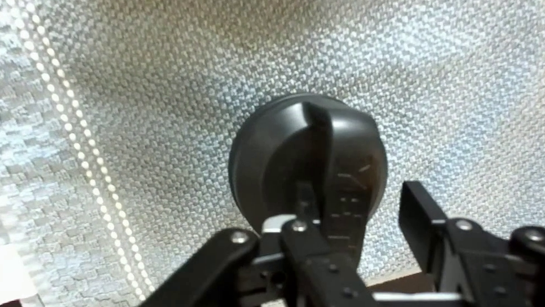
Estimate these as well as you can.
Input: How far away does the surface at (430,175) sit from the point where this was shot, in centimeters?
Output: The surface at (430,175) sits about 24.4 cm away.
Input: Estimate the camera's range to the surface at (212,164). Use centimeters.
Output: That's 23.8 cm.
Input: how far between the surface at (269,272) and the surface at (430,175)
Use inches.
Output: Best guess: 6.4 in.
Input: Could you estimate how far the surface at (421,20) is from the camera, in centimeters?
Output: Its depth is about 22.5 cm.
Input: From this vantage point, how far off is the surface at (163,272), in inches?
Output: Estimated at 9.9 in.
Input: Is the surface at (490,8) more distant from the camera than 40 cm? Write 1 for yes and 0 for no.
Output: 0
